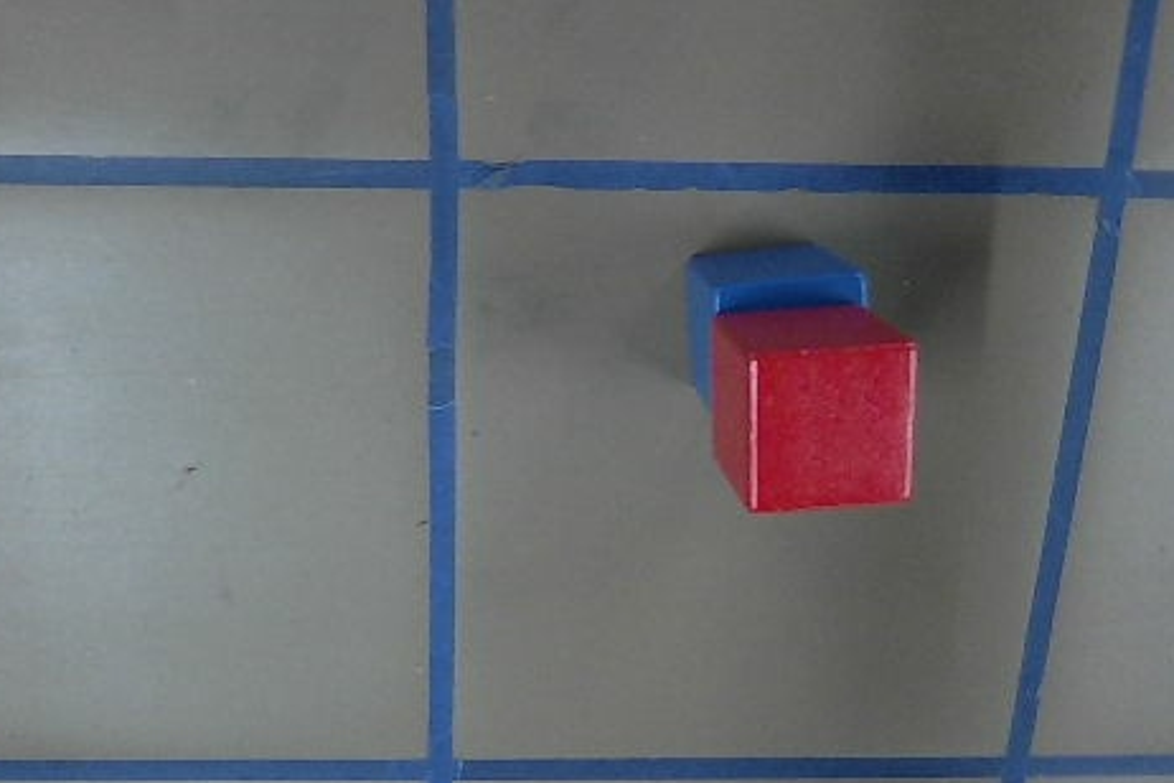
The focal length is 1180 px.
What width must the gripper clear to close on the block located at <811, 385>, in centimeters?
~6.2 cm
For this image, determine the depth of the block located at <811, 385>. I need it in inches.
~13.4 in
